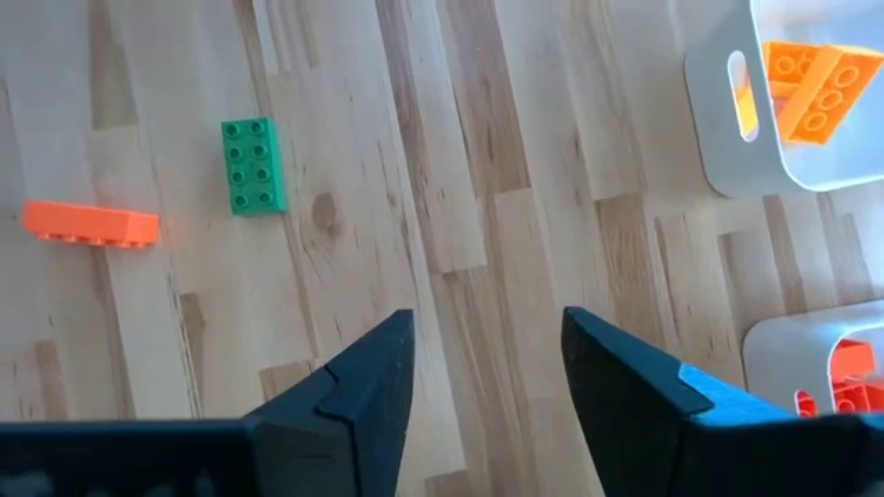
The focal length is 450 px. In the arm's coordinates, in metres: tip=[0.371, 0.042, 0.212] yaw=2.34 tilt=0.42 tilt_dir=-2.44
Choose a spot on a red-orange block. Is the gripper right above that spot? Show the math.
Red-orange block: at (72, 222)
Where the gripper would land: (456, 293)
Gap right in the image ≈ -0.246 m
Gap up in the image ≈ 0.045 m
Image right, in the arm's axes = (cos(yaw), sin(yaw)) = (cos(2.34), sin(2.34)) = (-0.696, 0.718)
Image up, in the arm's axes = (-sin(yaw), cos(yaw)) = (-0.718, -0.696)
Move = gap right × image right + gap up × image up = -0.246 × (-0.696, 0.718) + 0.045 × (-0.718, -0.696) = (0.139, -0.208) m
Target = tip + move = (0.371, 0.042) + (0.139, -0.208) = (0.510, -0.166) m
Distance to move = √(0.139² + (-0.208)²) = 0.250 m
Lined up (within 0.02 m)? 0.250 ≥ 0.02, so no
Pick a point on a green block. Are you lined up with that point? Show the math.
Green block: at (256, 180)
Where the gripper would land: (456, 293)
Gap right in the image ≈ -0.136 m
Gap up in the image ≈ 0.076 m
Image right, in the arm's axes = (cos(yaw), sin(yaw)) = (cos(2.34), sin(2.34)) = (-0.696, 0.718)
Image up, in the arm's axes = (-sin(yaw), cos(yaw)) = (-0.718, -0.696)
Move = gap right × image right + gap up × image up = -0.136 × (-0.696, 0.718) + 0.076 × (-0.718, -0.696) = (0.040, -0.151) m
Target = tip + move = (0.371, 0.042) + (0.040, -0.151) = (0.411, -0.109) m
Distance to move = √(0.040² + (-0.151)²) = 0.156 m
Lined up (within 0.02 m)? 0.156 ≥ 0.02, so no
